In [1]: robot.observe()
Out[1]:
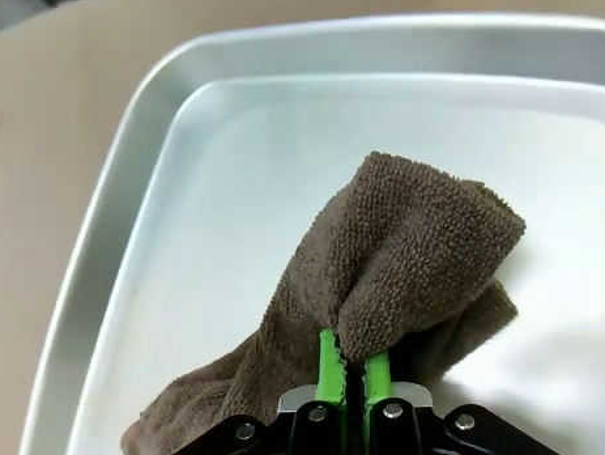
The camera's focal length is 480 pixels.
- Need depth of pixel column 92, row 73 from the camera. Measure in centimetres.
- about 34.8 cm
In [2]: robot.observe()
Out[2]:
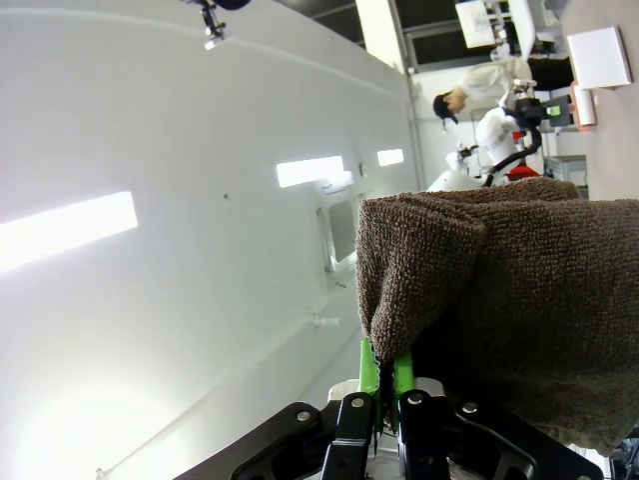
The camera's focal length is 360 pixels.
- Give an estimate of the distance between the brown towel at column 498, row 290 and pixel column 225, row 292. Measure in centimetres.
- about 205.1 cm
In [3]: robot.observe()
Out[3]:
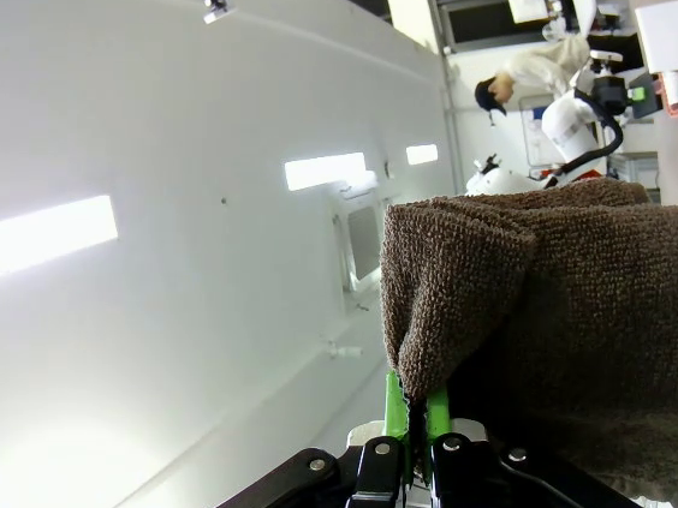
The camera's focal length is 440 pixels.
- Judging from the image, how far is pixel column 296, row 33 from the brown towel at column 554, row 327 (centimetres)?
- about 301.4 cm
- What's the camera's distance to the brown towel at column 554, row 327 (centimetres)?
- about 11.6 cm
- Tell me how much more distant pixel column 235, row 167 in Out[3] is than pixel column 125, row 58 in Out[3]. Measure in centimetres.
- about 59.1 cm
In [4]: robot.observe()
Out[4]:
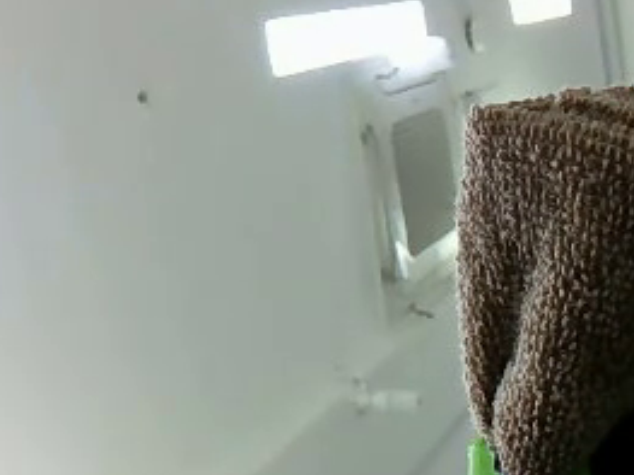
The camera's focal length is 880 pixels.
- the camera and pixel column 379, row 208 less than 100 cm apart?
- no
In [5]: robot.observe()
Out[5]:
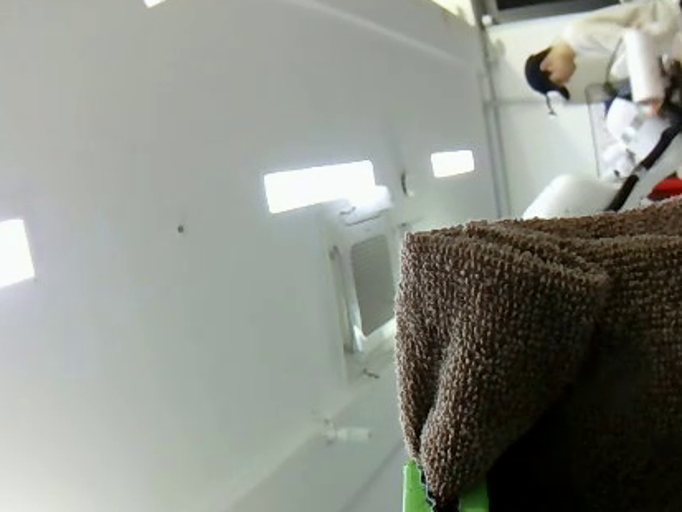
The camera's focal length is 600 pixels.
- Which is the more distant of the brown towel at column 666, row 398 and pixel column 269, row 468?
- pixel column 269, row 468
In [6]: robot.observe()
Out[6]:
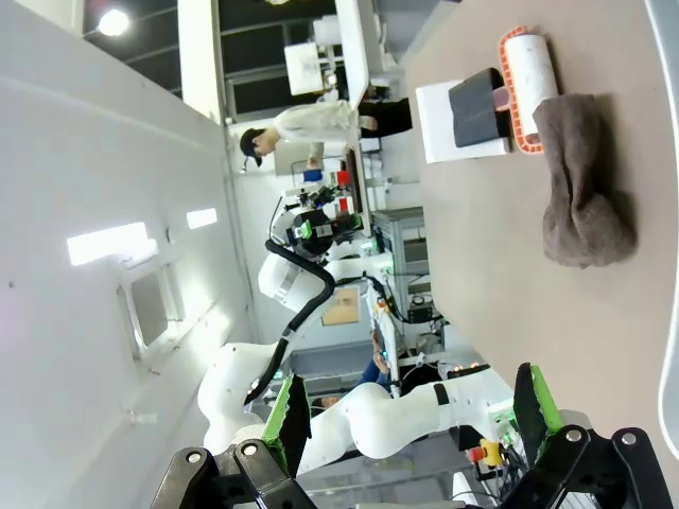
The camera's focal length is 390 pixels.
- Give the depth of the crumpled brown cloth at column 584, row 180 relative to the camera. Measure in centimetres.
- about 25.4 cm
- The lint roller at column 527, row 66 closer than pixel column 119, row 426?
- yes
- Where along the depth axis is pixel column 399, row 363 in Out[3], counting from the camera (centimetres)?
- about 12.2 cm
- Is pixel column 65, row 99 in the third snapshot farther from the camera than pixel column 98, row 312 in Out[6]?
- no
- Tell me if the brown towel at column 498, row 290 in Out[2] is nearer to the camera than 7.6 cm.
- no
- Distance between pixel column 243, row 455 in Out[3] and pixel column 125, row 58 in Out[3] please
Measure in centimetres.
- about 195.6 cm
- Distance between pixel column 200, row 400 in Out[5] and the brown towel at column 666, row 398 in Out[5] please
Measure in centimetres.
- about 214.0 cm
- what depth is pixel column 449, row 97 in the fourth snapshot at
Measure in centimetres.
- about 348.5 cm
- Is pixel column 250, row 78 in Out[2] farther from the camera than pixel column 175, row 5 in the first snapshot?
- yes
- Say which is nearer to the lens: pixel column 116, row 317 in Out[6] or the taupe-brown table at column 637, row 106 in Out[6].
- the taupe-brown table at column 637, row 106 in Out[6]
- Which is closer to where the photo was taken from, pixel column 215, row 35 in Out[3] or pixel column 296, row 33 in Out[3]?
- pixel column 215, row 35 in Out[3]
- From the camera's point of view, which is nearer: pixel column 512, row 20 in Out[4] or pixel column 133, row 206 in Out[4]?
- pixel column 133, row 206 in Out[4]
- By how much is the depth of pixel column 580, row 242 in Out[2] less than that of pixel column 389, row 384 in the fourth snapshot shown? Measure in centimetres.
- 286.1 cm
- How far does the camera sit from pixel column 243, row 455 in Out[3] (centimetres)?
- about 202.7 cm
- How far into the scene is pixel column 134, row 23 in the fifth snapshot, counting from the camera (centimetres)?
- about 196.4 cm
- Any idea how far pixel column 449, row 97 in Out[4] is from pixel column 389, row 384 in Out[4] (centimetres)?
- about 122.1 cm
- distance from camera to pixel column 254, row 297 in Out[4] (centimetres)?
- about 244.6 cm
